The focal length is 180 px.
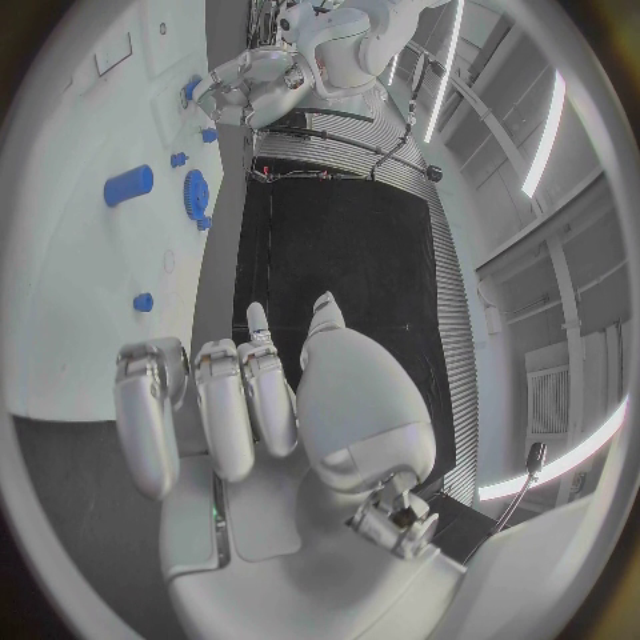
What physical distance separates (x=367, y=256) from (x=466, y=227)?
5.819 feet

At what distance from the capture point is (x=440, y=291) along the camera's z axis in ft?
4.276

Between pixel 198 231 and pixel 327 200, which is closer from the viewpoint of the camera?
pixel 198 231

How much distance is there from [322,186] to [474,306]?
1.772 m

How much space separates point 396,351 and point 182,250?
114.8cm

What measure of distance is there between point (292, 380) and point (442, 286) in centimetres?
137.3

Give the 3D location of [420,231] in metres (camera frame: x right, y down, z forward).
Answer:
(0.831, -0.557, 1.205)

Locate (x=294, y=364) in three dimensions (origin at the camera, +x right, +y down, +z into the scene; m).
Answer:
(-0.104, 0.182, 0.902)

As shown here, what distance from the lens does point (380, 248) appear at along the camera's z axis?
1.088 meters

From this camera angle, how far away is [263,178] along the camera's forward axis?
1.907 ft

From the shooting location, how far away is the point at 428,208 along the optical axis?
4.084 feet

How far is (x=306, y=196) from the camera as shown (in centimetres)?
97.0

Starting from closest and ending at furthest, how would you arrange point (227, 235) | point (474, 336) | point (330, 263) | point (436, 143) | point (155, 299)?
point (155, 299)
point (227, 235)
point (330, 263)
point (474, 336)
point (436, 143)

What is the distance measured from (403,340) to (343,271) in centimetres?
54.6

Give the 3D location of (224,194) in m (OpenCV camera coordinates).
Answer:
(-0.218, -0.245, 0.366)

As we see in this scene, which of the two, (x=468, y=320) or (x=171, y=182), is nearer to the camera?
(x=171, y=182)

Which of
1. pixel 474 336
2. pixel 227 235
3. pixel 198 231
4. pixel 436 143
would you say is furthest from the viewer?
pixel 436 143

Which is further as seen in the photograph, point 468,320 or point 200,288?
point 468,320

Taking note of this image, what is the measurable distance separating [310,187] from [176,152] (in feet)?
3.185

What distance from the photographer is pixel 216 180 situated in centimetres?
29.4

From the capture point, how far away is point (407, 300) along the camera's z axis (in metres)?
1.134

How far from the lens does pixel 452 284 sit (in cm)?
137.1

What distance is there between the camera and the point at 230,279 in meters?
0.487
